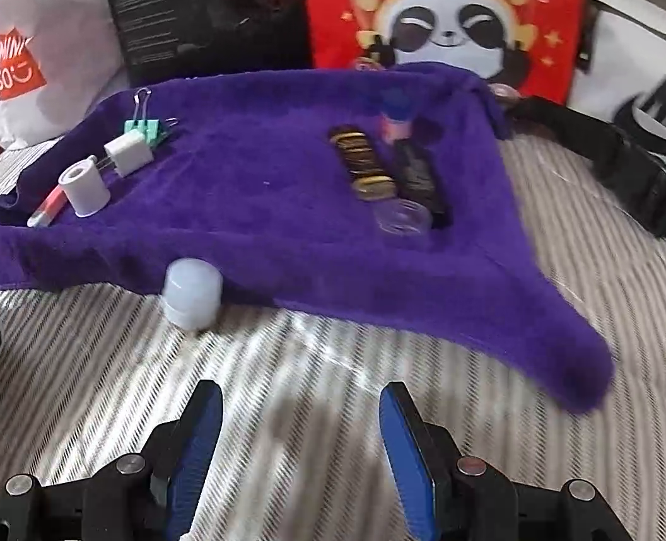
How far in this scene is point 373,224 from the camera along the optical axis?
201 millimetres

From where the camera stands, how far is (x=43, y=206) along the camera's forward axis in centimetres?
22.7

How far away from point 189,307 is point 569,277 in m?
0.185

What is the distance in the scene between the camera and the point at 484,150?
202 millimetres

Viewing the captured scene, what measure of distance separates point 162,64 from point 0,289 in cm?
27.4

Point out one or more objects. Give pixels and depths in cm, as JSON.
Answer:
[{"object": "purple towel", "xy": [268, 215], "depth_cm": 21.1}, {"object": "small white bottle", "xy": [192, 297], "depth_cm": 14.7}]

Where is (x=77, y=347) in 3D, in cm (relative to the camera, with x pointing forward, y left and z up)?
(16.3, 12.8, -3.8)

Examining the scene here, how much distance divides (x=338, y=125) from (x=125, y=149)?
0.523 feet

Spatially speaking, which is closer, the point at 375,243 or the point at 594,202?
the point at 375,243

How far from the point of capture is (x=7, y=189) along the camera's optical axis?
29.6 centimetres

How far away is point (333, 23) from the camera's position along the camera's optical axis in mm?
276

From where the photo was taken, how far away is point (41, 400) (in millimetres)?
141

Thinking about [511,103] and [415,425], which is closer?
[415,425]

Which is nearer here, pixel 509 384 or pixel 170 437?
pixel 170 437

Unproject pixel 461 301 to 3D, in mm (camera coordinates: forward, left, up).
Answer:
(140, -48, -11)

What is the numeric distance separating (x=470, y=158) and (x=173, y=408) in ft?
0.671

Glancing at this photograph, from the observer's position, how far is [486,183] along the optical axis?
18.3 centimetres

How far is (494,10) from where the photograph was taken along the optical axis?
234 millimetres
